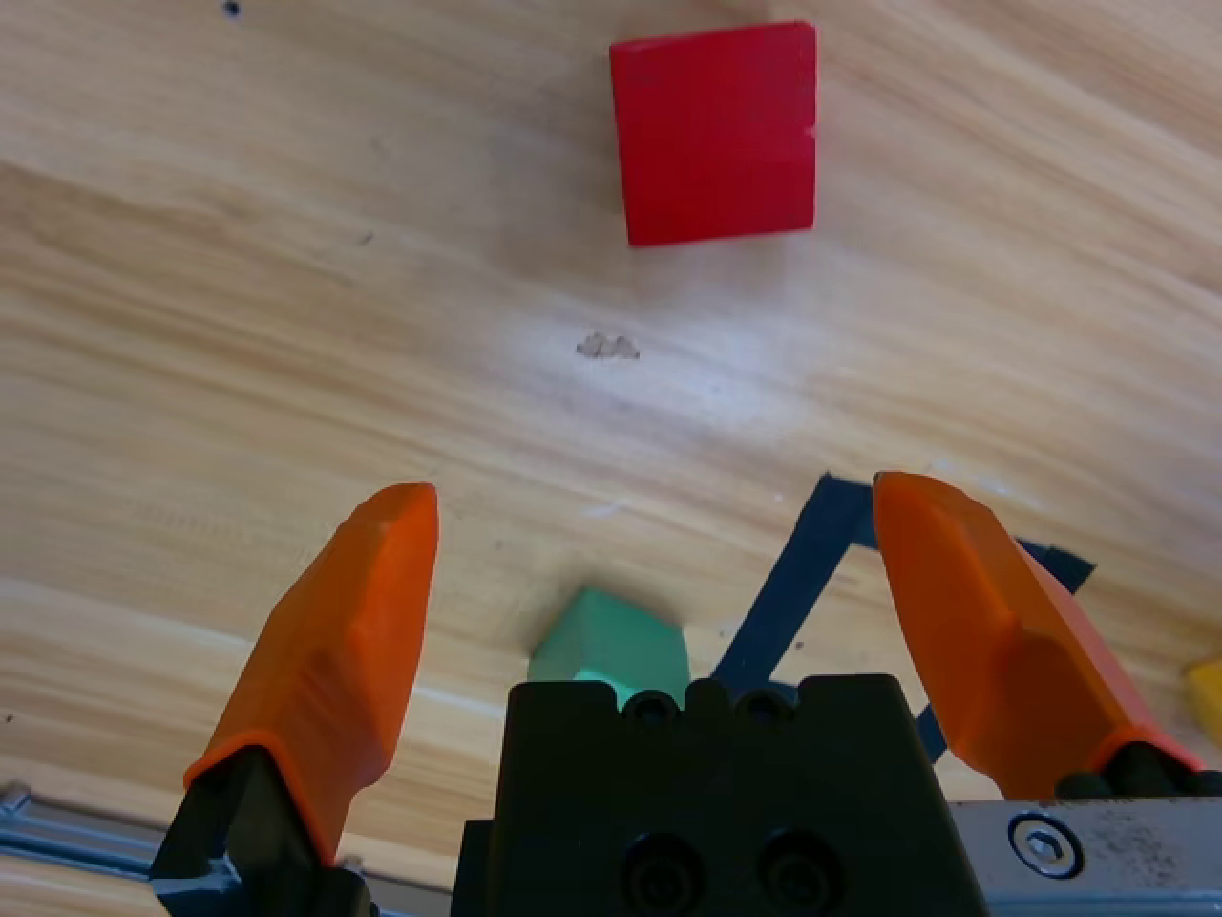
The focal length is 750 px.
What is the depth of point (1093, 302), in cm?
20.8
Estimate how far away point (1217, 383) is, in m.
0.219
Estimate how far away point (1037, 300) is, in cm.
20.8
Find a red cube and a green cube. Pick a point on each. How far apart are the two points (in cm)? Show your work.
Red cube: at (715, 130), depth ≈ 15.1 cm
Green cube: at (611, 646), depth ≈ 23.3 cm
Gap in the image plane ≈ 12.5 cm
Depth gap = 23.3 − 15.1 = 8.2 cm
Straight-line distance = √(gap in the image plane² + depth gap²) = √(12.5² + 8.2²) = 14.9 cm
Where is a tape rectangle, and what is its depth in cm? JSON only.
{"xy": [802, 574], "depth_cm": 25.1}
